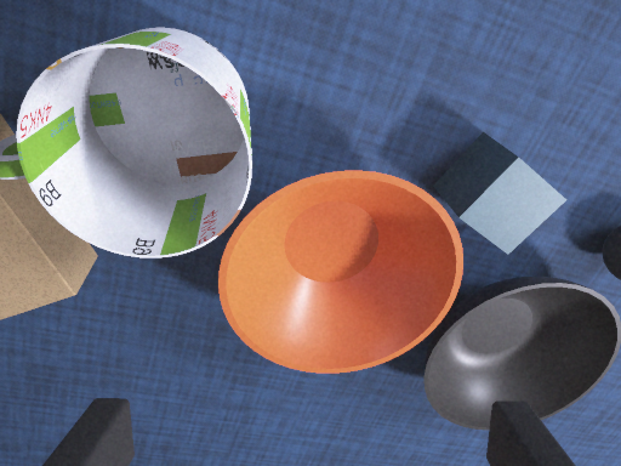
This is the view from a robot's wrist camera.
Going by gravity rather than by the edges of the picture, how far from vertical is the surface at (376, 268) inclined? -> 43°
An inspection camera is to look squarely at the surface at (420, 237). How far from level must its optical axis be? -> 38°
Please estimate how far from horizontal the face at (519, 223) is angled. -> 0°
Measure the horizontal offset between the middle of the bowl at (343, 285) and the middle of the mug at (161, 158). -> 12.3 cm
